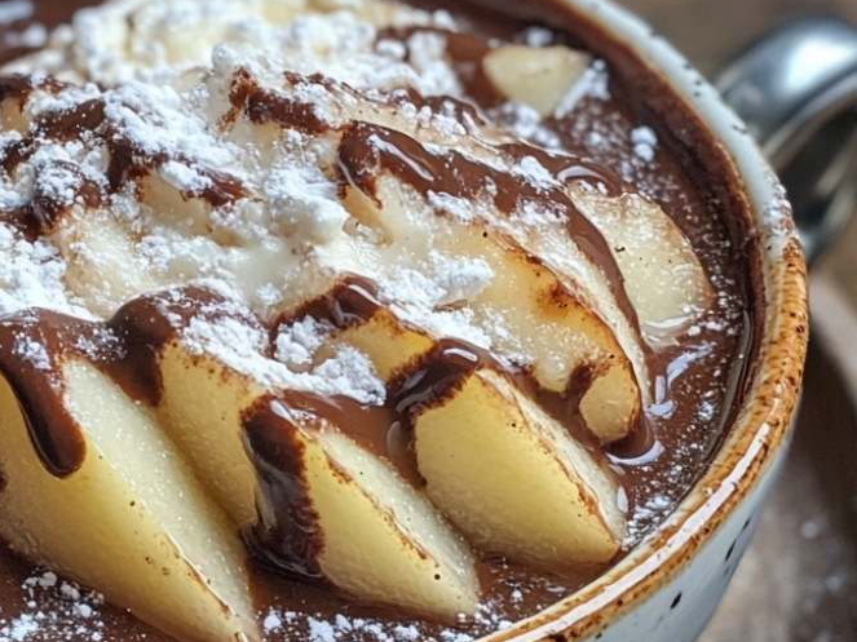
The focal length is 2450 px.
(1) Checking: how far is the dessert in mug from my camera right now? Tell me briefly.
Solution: Maybe 243 mm.
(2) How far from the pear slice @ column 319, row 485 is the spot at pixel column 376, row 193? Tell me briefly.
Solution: 33 mm
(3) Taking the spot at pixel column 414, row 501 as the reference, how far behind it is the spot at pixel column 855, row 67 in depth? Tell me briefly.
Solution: 62 mm, approximately.
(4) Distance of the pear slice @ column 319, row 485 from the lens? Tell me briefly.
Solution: Around 234 mm.
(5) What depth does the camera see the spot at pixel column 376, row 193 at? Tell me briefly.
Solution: 248 mm.
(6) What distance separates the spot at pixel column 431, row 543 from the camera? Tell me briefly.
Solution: 240 mm.
